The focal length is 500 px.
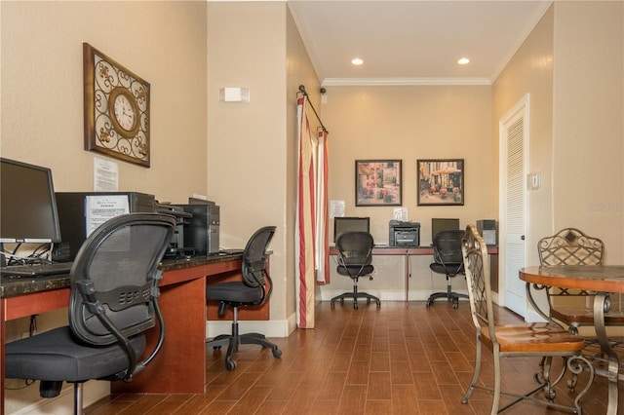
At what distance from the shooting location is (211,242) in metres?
3.32

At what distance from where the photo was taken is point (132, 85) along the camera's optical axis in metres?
3.17

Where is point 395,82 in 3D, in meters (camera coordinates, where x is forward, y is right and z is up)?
(7.11, 1.19, 1.78)

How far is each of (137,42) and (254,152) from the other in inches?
59.4

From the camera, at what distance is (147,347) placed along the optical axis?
2.96 metres

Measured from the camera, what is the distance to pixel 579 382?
307cm

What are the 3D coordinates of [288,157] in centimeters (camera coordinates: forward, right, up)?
(459, -22, 46)

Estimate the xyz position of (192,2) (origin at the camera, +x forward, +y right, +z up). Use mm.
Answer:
(4207, -1007, 1730)

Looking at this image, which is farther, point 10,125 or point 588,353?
point 588,353

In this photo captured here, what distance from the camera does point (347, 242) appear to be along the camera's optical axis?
6.27 metres

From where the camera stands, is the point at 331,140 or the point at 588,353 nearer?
the point at 588,353

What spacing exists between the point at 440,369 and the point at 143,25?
307cm

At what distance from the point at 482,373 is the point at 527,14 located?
11.8 feet

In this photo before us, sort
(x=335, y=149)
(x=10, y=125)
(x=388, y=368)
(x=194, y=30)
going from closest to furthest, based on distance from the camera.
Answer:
(x=10, y=125) → (x=388, y=368) → (x=194, y=30) → (x=335, y=149)

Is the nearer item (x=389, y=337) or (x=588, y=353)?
(x=588, y=353)

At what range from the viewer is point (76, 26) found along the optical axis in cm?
263

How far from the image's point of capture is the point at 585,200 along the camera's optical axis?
442cm

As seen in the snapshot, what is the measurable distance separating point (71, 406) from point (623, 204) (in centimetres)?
451

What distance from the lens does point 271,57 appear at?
178 inches

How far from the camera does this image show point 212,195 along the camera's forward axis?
4559 mm

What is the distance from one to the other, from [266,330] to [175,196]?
4.83 ft

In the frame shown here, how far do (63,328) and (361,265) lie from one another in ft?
15.0

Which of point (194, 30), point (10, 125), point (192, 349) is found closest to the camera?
point (10, 125)
